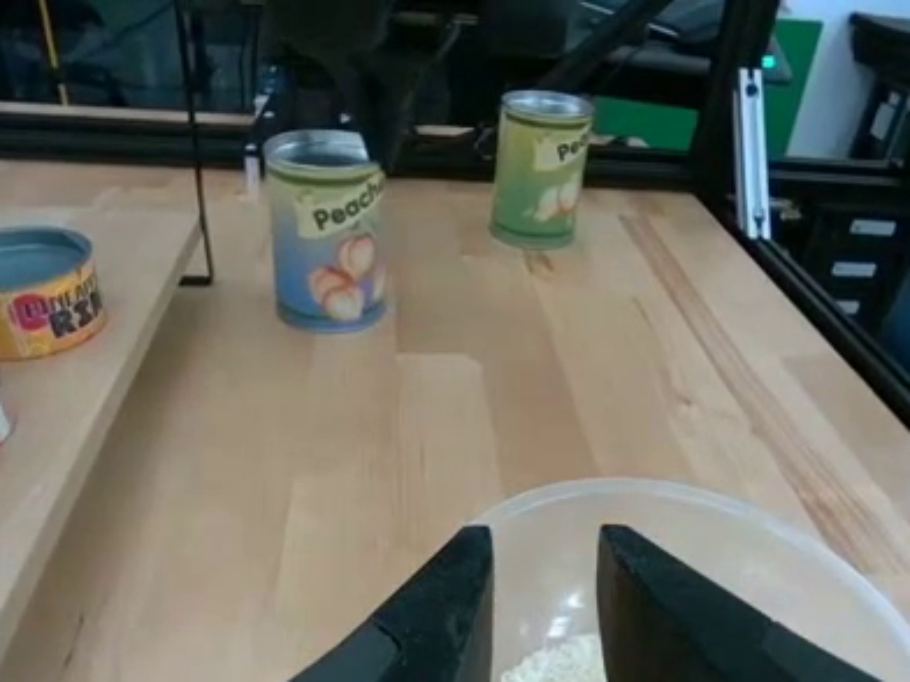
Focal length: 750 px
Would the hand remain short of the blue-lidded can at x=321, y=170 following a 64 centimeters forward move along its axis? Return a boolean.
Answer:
false
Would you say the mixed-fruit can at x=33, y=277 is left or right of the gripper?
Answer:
left
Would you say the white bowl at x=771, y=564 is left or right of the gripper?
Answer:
right
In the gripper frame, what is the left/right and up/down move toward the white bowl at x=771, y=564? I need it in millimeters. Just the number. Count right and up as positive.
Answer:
[95, -82]
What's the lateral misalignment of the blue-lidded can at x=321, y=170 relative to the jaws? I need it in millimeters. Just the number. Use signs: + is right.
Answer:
-91
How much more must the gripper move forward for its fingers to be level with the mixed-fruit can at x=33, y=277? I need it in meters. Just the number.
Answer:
0.208
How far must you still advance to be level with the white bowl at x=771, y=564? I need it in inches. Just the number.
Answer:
5.3
